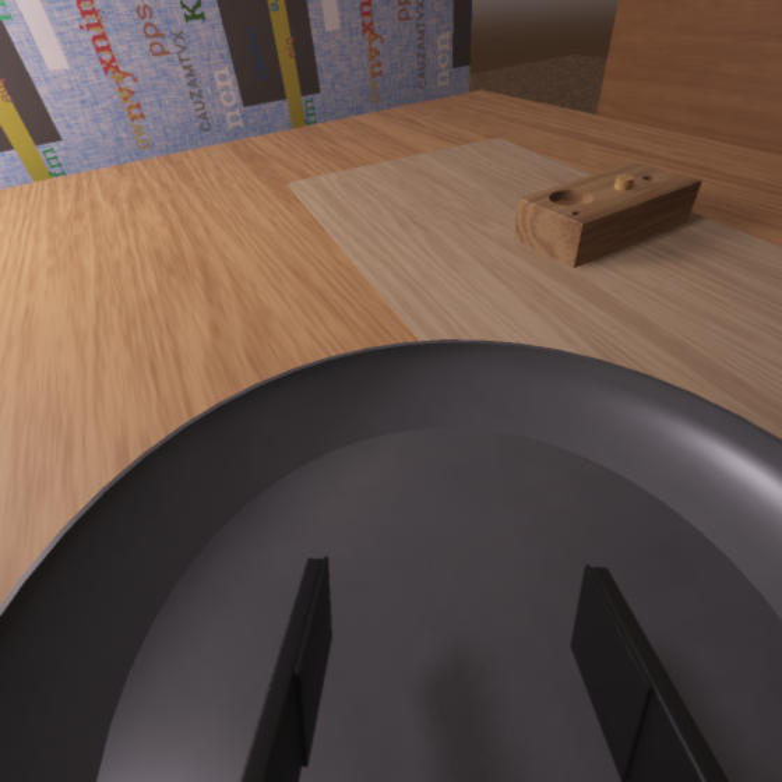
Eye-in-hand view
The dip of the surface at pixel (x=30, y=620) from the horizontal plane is 45°.
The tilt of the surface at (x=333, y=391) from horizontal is 36°.
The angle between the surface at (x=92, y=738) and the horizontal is 26°.
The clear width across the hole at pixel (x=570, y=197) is 1.1 inches.
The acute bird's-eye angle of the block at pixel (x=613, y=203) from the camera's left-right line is 30°.
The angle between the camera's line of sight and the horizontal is 42°.
